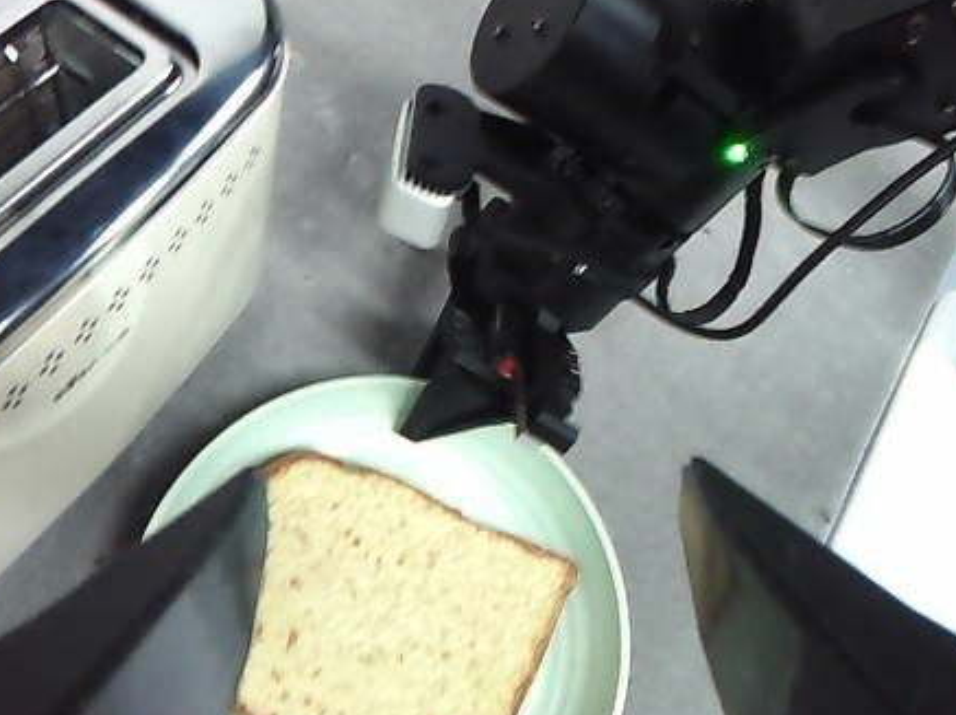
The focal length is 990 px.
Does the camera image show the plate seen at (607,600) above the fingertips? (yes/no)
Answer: No.
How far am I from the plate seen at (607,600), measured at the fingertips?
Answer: approx 34.1 centimeters
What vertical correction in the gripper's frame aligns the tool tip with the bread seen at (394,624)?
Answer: It's 21.6 centimeters down.
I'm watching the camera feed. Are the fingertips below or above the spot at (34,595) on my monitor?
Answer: In the shot, the fingertips are above the spot at (34,595).
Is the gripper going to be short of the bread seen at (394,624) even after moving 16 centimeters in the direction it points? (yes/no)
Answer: Yes
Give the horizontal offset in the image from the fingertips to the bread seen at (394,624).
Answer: About 3.5 centimeters left.
